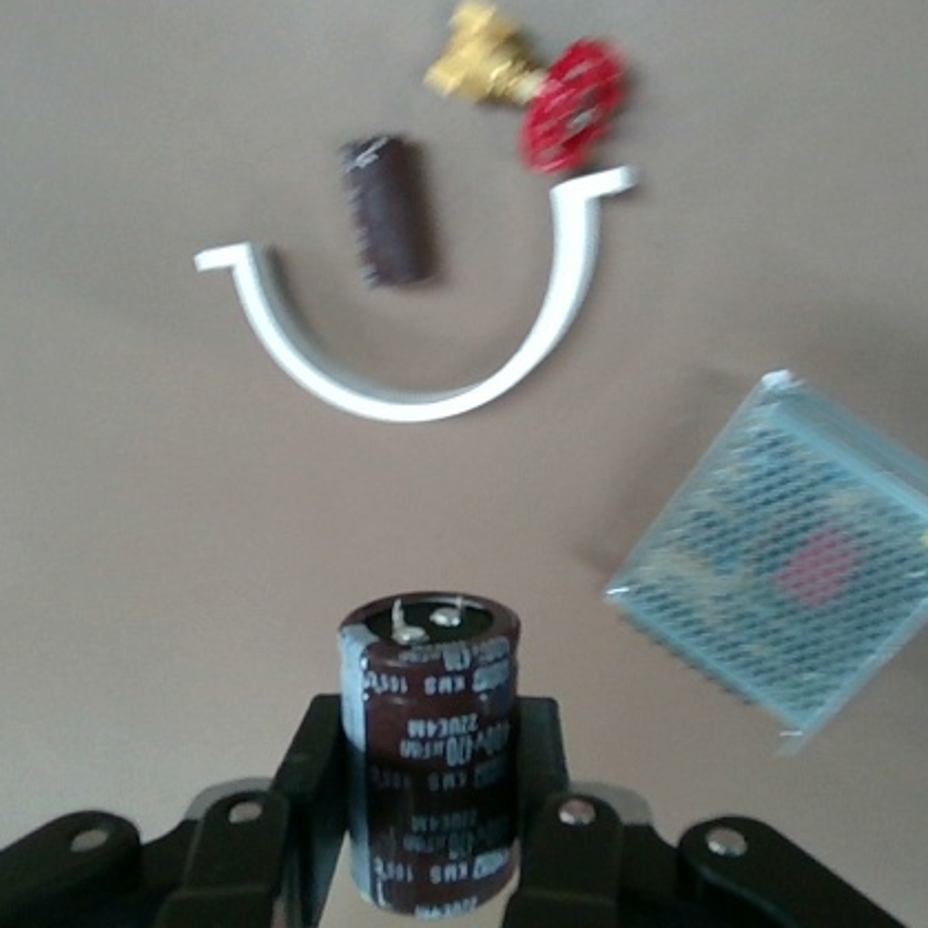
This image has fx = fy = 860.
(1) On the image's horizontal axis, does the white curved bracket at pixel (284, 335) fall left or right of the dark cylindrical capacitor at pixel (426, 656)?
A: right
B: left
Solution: B
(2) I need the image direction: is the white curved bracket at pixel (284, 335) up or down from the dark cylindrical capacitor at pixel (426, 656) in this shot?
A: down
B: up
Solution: B
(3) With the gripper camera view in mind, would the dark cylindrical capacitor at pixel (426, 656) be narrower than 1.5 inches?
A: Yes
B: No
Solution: A
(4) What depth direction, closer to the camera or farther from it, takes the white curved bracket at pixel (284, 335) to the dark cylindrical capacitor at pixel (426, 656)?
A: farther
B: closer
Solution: B
